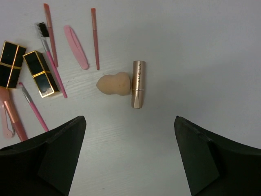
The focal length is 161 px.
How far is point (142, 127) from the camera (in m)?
0.291
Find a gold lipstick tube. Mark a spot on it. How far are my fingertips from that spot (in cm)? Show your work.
Where the fingertips would meet: at (129, 119), depth ≈ 14.9 cm
Gold lipstick tube: at (138, 83), depth ≈ 26.7 cm
Forward = object depth - fingertip depth = 26.7 - 14.9 = 11.8 cm
Right of the fingertips ≈ 1.5 cm
Down from the fingertips ≈ -4.3 cm
Total distance = sqrt(forward^2 + right^2 + down^2) = sqrt(11.8^2 + 1.5^2 + (-4.3)^2) = 12.6 cm
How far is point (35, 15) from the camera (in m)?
0.268
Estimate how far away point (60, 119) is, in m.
0.284
